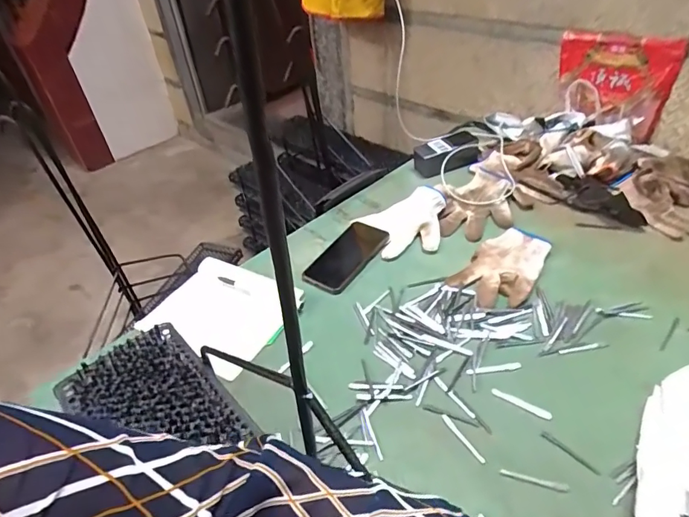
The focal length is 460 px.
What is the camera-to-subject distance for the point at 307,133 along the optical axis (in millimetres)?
1398

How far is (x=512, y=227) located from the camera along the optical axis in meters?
0.767

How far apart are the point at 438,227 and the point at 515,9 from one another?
53.4 centimetres

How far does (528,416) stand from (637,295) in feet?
0.906

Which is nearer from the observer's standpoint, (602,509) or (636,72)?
(602,509)

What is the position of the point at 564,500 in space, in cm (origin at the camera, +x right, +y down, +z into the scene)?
(22.4, 24.6, 46.5)

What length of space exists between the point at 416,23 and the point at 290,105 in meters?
1.802

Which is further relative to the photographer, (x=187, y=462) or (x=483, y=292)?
(x=483, y=292)

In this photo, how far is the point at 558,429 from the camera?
0.519 metres

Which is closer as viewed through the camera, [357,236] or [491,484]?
[491,484]

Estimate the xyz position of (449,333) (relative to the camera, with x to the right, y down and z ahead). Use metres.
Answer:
(0.147, 0.104, 0.638)

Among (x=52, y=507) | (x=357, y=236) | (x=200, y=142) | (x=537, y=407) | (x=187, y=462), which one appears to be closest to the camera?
(x=52, y=507)

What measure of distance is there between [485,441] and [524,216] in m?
0.449

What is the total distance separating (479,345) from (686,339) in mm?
266

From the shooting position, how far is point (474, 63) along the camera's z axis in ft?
3.649

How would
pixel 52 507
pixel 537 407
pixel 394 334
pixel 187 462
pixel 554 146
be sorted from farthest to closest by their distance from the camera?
pixel 554 146, pixel 394 334, pixel 537 407, pixel 187 462, pixel 52 507

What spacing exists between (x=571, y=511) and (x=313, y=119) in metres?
1.211

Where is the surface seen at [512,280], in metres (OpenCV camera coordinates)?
(0.251, 0.033, 0.684)

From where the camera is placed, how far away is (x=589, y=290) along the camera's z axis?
67.2 centimetres

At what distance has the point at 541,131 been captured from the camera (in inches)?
37.62

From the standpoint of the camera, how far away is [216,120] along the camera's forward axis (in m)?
2.300

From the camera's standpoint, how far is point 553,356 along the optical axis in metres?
0.597

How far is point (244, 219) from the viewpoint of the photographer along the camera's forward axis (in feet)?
5.597
